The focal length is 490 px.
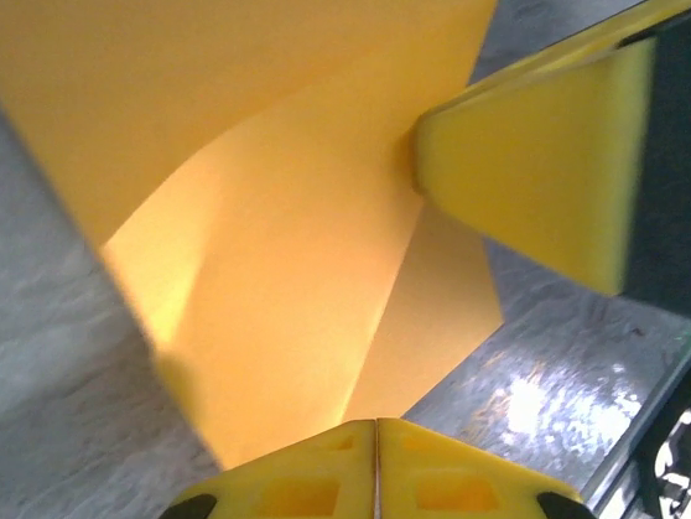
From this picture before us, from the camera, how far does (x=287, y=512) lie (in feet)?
0.23

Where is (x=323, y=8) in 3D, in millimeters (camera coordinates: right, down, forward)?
(-5, -58, 111)

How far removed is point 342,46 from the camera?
0.377 ft

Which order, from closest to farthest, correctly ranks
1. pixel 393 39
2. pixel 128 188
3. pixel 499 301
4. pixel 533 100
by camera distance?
1. pixel 533 100
2. pixel 128 188
3. pixel 393 39
4. pixel 499 301

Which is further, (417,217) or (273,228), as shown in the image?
(417,217)

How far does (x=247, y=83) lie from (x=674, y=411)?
282 millimetres

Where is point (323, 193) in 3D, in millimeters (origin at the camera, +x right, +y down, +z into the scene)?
(-5, -16, 117)

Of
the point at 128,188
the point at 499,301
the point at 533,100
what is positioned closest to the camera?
the point at 533,100

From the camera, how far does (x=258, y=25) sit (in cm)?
10.4

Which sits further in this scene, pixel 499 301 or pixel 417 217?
pixel 499 301

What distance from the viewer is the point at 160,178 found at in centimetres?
9.7

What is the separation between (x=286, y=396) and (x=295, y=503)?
0.05 metres

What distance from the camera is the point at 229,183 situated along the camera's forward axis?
10.4cm

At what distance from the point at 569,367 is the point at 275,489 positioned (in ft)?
0.54

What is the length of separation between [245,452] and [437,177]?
7.9 centimetres

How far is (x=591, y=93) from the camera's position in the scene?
0.205 ft

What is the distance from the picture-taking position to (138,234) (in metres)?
0.10

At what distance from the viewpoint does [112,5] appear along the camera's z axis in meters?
0.09

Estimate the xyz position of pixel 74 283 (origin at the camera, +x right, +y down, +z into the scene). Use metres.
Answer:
(-0.050, 0.004, 0.092)

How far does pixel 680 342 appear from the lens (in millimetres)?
262

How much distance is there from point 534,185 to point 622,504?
0.26 meters

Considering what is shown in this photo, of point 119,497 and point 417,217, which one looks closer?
point 119,497

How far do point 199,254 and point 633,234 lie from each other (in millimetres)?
80
